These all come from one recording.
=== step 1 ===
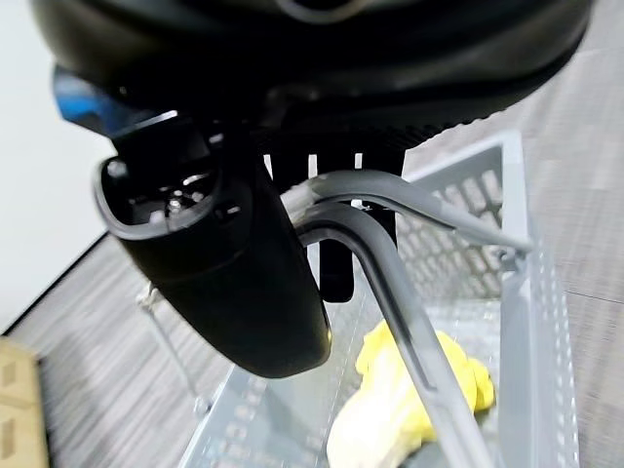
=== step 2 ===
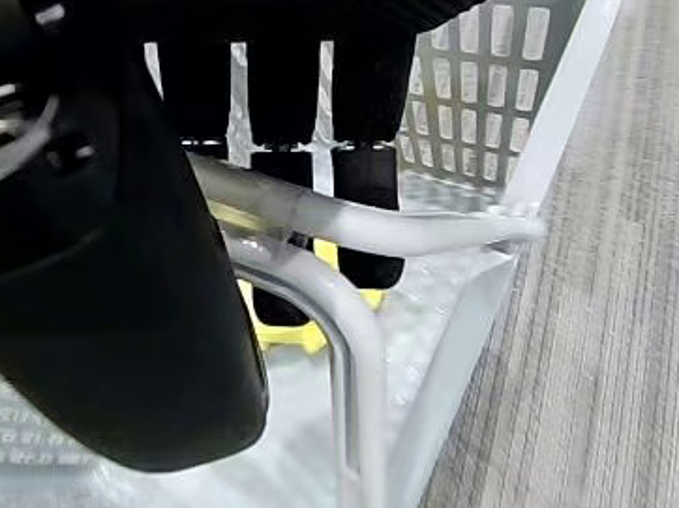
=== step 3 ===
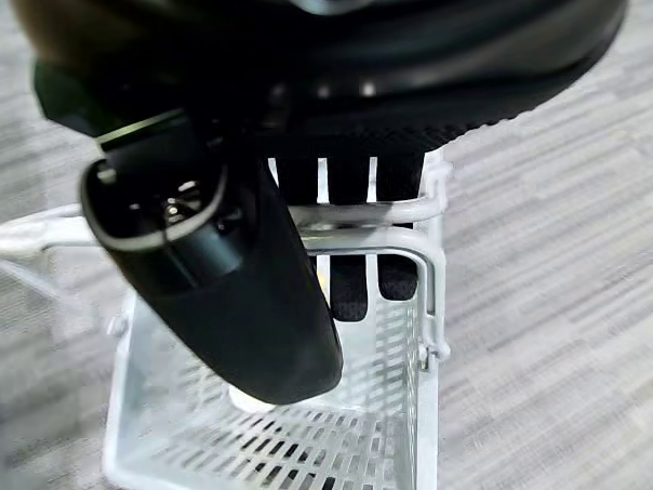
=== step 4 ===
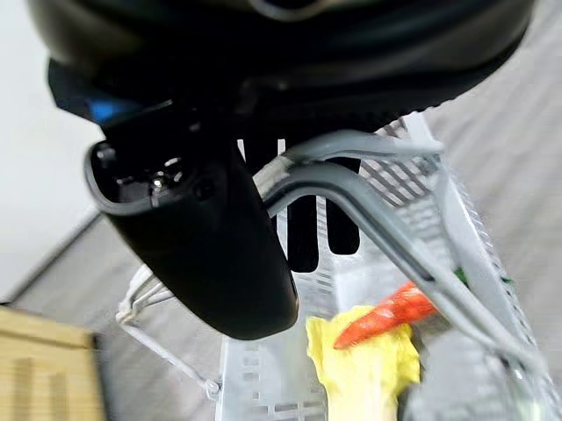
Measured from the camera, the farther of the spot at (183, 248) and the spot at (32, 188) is the spot at (32, 188).
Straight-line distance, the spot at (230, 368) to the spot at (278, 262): 26.4cm.
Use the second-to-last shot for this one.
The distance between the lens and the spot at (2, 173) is 79.8cm.
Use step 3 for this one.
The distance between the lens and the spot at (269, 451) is 32.3cm.
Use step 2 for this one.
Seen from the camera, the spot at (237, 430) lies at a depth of 8.3cm.
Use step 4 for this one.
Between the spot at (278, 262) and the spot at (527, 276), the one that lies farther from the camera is the spot at (527, 276).
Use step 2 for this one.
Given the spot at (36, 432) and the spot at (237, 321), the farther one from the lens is the spot at (36, 432).
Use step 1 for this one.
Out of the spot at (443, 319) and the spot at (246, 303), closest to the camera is the spot at (246, 303).
